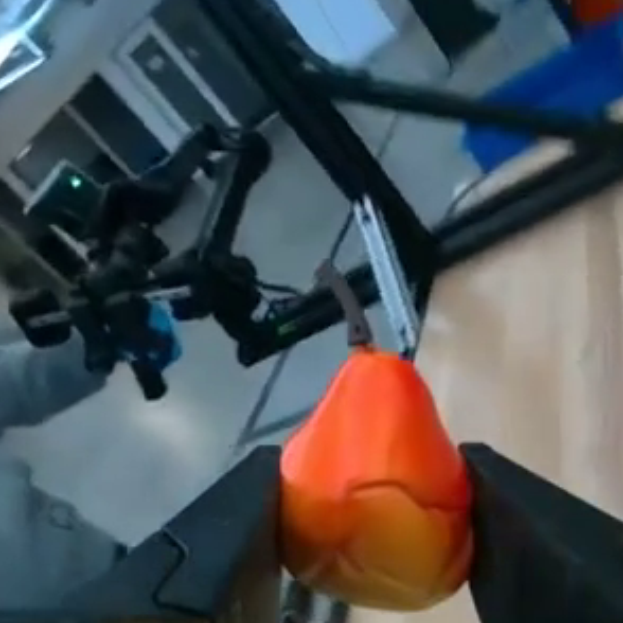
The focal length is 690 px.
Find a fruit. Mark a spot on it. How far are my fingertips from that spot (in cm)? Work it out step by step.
Where the fingertips would meet: at (366, 472), depth ≈ 10.9 cm
Fruit: at (378, 541), depth ≈ 8.5 cm
Forward = object depth - fingertip depth = 8.5 - 10.9 = -2.4 cm
Right of the fingertips ≈ -0.1 cm
Down from the fingertips ≈ 0.5 cm
Distance = √(forward² + right² + down²) = √((-2.4)² + (-0.1)² + 0.5²) = 2.5 cm
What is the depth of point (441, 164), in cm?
316.1
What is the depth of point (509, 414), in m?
0.46
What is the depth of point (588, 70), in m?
2.15
